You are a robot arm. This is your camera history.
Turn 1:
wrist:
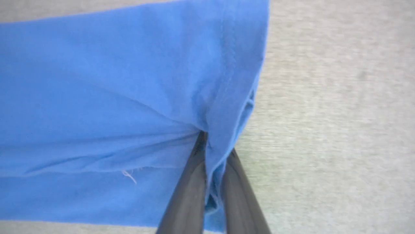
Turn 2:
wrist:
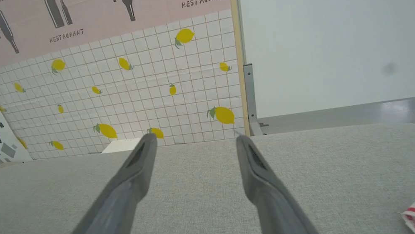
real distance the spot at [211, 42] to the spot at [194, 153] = 546 millimeters
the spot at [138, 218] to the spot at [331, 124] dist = 1128 millimeters
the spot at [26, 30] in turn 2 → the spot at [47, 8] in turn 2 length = 156 millimeters
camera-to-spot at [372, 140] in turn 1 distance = 112 millimeters
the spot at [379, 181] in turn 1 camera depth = 116 millimeters
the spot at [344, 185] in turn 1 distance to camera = 117 millimeters
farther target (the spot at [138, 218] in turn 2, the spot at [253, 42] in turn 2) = The spot at [253, 42] in turn 2
